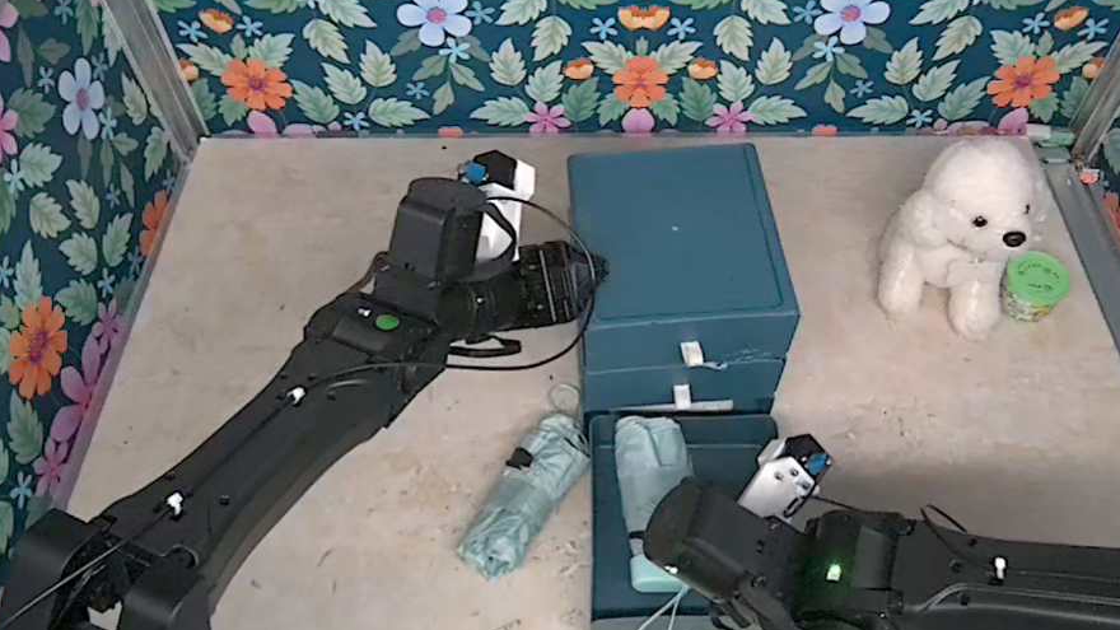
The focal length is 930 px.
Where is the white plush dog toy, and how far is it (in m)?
(981, 203), 0.925 m
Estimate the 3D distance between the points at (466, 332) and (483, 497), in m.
0.277
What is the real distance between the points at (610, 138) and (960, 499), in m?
0.605
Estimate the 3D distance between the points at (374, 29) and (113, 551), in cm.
79.5
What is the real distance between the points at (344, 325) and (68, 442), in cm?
57.7
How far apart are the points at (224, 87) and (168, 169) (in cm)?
13.9
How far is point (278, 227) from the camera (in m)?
1.146
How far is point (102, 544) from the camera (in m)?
0.449
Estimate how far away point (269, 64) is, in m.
1.169
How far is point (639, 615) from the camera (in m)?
0.777
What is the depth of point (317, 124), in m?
1.248
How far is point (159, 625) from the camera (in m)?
0.414
